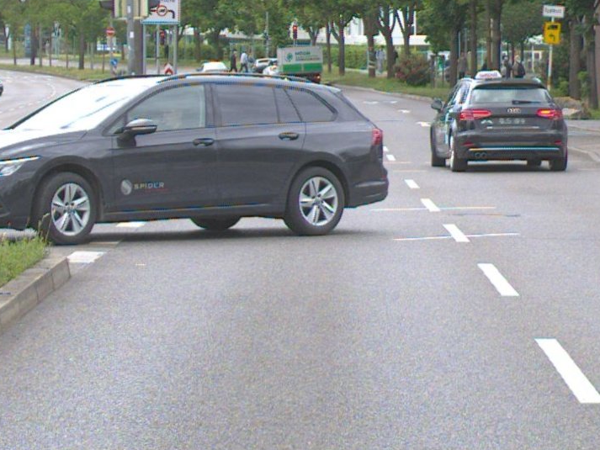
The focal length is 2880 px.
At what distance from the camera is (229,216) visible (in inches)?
1000

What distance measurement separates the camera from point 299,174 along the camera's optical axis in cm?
2575

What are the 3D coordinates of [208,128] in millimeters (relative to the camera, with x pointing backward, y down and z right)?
(-25101, -834, -799)

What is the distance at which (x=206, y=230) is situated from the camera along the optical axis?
26.9 metres

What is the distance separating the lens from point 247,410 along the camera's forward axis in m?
12.9

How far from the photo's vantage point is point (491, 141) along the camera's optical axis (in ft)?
138

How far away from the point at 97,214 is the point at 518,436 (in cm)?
1283

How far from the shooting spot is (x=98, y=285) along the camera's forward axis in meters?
19.7

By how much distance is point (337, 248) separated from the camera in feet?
79.2

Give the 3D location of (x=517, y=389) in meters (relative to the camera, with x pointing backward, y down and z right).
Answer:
(-13.93, 0.79, 1.05)

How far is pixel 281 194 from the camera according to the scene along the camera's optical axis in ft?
84.2

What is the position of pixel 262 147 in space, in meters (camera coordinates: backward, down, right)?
(-25.65, -0.69, -0.34)

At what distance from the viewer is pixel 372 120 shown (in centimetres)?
2628

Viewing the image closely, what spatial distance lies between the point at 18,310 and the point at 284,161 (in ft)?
32.4

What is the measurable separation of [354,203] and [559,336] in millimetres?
9870

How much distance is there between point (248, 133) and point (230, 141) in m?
0.24
